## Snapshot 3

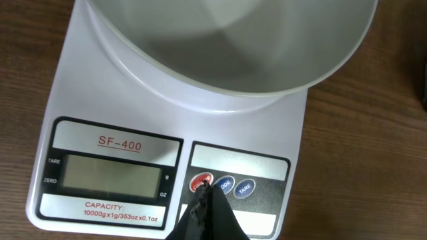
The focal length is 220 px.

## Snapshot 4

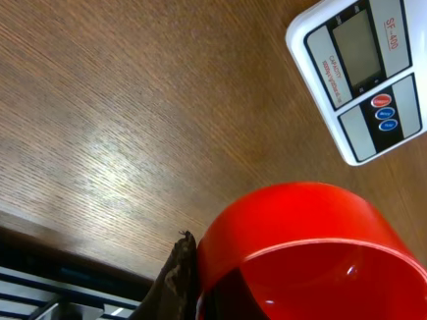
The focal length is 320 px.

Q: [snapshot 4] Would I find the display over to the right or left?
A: right
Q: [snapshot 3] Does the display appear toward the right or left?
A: left
